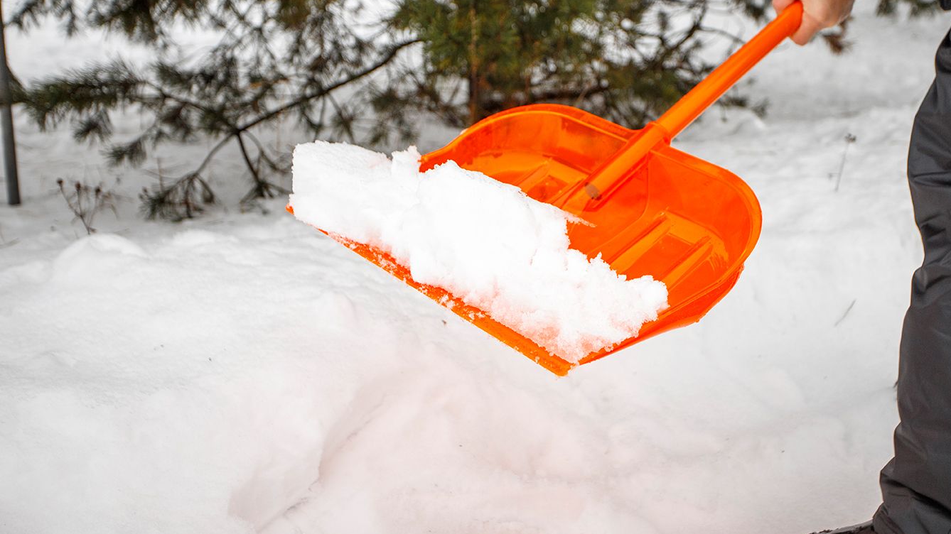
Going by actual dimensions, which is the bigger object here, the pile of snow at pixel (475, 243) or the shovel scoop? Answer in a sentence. Comparing the pile of snow at pixel (475, 243) with the shovel scoop by longest dimension, the larger is the shovel scoop.
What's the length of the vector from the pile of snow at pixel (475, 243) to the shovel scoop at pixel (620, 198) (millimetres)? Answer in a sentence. From the pile of snow at pixel (475, 243) to the shovel scoop at pixel (620, 198) it is 256 millimetres.
